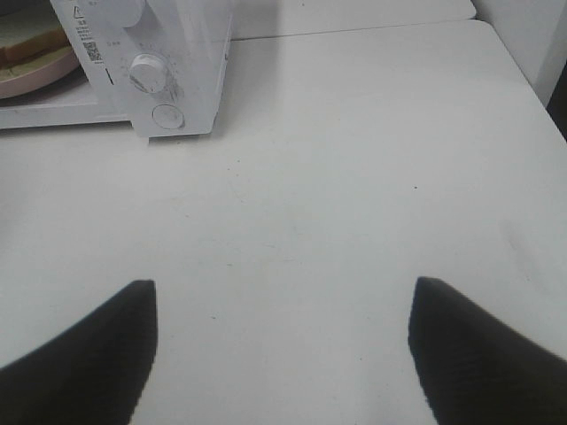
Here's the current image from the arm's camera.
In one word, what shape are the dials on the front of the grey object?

Round

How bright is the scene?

Brightly lit

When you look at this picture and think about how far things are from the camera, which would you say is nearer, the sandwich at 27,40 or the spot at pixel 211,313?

spot at pixel 211,313

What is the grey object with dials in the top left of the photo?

It looks like a toy microwave.

